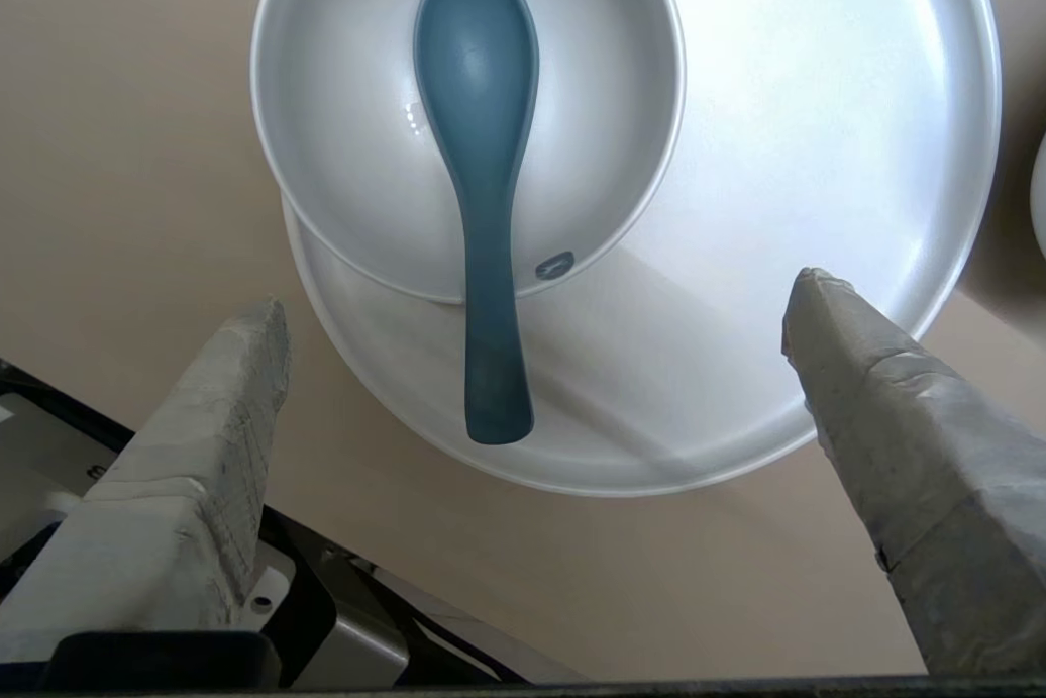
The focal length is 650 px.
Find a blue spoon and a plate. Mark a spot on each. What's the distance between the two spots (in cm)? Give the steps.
Blue spoon: at (479, 181), depth ≈ 20.8 cm
Plate: at (801, 129), depth ≈ 22.4 cm
Gap across the image ≈ 11.3 cm
Depth gap = 22.4 − 20.8 = 1.6 cm
Total distance = √(gap across the image² + depth gap²) = √(11.3² + 1.6²) = 11.4 cm
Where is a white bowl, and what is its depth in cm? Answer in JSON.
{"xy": [327, 181], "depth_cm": 21.0}
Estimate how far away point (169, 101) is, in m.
0.24
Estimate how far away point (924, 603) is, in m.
0.08
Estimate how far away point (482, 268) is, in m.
0.20
